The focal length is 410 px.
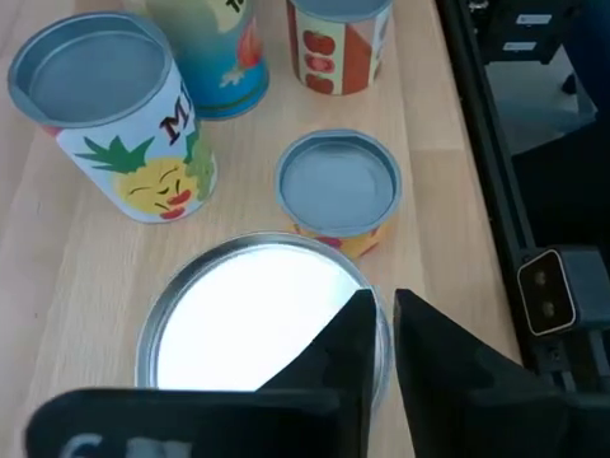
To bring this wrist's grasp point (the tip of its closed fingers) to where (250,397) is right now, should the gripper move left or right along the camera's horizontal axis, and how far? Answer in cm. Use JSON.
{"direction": "left", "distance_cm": 2.5}

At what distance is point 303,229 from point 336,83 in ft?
0.382

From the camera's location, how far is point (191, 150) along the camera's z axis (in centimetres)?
20.8

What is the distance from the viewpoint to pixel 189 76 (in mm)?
239

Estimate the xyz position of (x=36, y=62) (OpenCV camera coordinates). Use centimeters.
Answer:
(-11.3, -7.0, 18.4)

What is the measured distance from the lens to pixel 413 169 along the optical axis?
0.304 meters

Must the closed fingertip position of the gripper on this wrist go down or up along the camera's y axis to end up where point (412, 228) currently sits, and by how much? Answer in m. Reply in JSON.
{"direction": "up", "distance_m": 0.020}

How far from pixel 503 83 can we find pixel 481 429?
148.7 cm

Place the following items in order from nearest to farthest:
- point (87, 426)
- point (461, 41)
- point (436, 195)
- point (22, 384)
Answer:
point (87, 426) → point (22, 384) → point (436, 195) → point (461, 41)

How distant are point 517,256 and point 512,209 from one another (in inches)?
1.53

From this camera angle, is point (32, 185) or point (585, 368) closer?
point (585, 368)

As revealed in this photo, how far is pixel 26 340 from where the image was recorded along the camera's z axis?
26.0 cm

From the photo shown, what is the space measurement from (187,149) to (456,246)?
186mm

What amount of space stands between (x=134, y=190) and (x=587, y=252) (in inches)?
9.36

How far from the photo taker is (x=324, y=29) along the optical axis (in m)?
0.231

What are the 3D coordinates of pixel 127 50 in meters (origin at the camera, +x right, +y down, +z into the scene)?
(-0.078, -0.079, 0.189)

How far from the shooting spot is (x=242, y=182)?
0.819 feet

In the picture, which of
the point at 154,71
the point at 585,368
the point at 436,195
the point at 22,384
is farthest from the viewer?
the point at 436,195

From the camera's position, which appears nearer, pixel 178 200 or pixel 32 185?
pixel 178 200

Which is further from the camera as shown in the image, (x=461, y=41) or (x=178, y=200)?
(x=461, y=41)

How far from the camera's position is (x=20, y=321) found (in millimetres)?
266

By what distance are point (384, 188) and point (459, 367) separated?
0.514ft

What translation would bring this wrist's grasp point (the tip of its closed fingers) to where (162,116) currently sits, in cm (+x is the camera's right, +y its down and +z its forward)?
(-8.0, -6.7, 7.1)

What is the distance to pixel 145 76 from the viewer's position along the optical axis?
7.19 inches

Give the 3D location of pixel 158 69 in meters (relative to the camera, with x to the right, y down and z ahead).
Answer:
(-0.062, -0.068, 0.182)

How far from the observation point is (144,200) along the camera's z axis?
0.215 meters

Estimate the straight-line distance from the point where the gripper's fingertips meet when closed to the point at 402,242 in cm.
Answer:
12.6
